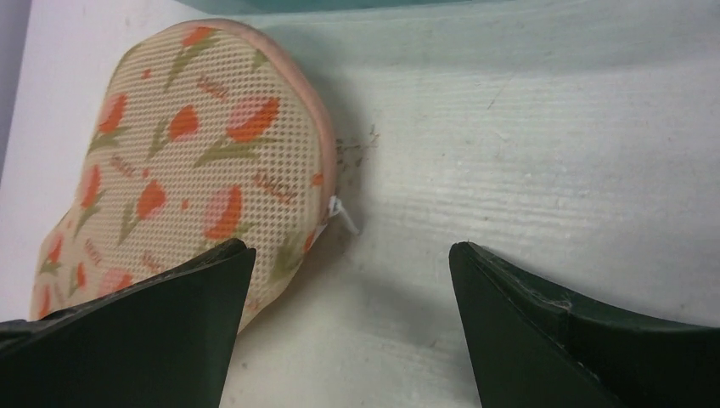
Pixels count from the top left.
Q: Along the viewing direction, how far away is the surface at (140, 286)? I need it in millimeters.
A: 94
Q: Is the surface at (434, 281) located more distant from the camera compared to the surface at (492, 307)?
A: Yes
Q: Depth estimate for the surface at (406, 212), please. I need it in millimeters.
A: 173
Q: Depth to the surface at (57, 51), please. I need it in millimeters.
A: 452
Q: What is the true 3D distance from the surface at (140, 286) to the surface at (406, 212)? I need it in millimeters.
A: 113
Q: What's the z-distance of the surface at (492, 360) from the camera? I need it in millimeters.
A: 107
